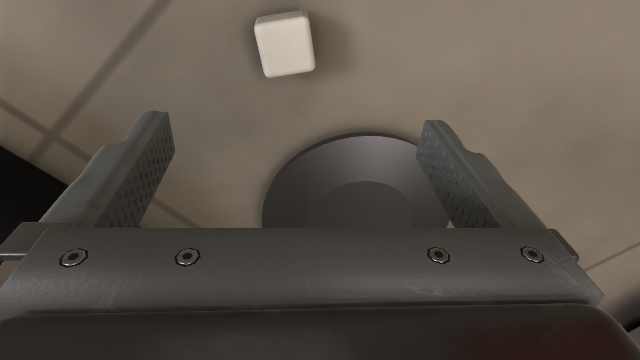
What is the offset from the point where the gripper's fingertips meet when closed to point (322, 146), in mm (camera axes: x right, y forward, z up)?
(11, 126, 7)

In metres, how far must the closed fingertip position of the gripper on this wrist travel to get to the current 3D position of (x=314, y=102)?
0.124

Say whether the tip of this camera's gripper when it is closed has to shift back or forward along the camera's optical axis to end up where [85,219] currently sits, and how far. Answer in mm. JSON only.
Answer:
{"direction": "back", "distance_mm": 67}

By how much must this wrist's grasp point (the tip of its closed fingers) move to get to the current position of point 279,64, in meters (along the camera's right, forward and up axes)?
(-0.017, 0.072, 0.055)

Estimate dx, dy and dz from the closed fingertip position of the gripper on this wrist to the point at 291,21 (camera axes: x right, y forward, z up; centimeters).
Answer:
(-0.9, 5.9, 7.7)

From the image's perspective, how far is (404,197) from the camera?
1.046ft

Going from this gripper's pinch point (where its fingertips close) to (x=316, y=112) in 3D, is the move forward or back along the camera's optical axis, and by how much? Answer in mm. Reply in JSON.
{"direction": "forward", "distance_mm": 122}

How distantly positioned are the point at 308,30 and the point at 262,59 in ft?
0.114

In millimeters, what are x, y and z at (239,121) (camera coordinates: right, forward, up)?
(-63, 284, 46)

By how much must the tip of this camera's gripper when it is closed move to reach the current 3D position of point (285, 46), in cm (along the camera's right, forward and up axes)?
(-1.3, 6.6, 6.5)

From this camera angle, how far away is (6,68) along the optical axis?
24.7 cm

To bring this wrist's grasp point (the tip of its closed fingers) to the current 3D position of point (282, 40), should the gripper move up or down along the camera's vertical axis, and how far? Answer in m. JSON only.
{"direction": "up", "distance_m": 0.068}

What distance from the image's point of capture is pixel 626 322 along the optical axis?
1.666 ft

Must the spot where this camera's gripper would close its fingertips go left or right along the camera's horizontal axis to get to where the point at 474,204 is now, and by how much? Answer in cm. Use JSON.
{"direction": "right", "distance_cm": 6.0}

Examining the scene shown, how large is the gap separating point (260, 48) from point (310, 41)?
0.032 meters

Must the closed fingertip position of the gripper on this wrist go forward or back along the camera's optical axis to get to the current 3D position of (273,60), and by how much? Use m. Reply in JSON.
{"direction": "forward", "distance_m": 0.071}

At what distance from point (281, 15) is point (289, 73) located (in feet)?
0.119

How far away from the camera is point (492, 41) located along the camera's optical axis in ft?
0.864

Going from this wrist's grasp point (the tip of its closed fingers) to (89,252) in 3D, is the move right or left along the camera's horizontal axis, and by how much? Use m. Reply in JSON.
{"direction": "left", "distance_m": 0.035}

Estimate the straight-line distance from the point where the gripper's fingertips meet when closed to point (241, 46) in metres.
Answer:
0.124
